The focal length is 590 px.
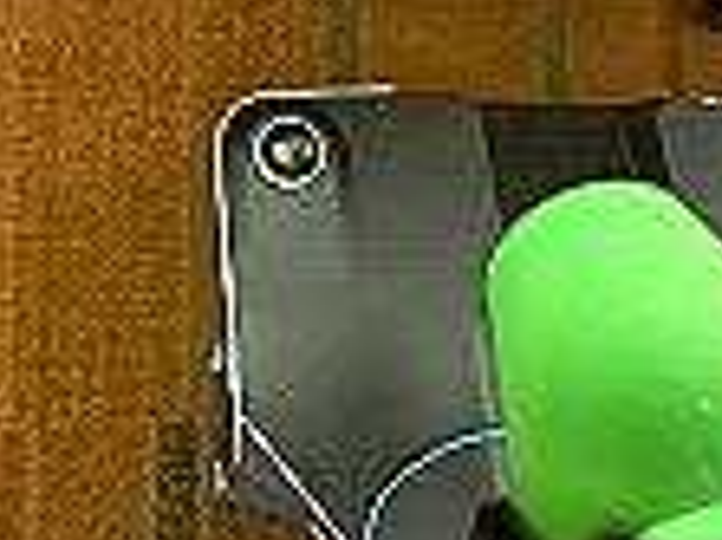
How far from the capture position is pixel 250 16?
755mm

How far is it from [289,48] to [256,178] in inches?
15.00

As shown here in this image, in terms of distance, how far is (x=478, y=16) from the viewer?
0.828 meters

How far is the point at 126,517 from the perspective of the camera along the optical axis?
684 millimetres

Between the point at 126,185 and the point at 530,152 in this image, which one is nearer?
the point at 530,152

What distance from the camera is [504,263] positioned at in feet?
0.555

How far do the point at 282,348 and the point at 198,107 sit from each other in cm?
42.0

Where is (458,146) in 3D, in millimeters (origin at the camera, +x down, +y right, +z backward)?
(-103, 82, -488)

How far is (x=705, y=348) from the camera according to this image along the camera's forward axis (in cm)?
10.9

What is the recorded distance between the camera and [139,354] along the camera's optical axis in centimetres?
70.1

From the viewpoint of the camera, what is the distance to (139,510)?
0.688 meters

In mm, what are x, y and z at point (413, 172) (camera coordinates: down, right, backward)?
(-79, 43, -476)

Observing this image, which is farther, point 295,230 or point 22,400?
point 22,400

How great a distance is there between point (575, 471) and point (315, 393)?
32.7 centimetres

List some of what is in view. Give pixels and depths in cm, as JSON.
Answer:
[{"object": "small green plastic cup", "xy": [673, 393], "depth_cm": 10.4}]

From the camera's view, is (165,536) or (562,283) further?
(165,536)

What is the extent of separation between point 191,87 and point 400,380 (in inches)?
18.98

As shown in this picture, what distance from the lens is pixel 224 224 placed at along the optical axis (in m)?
0.440
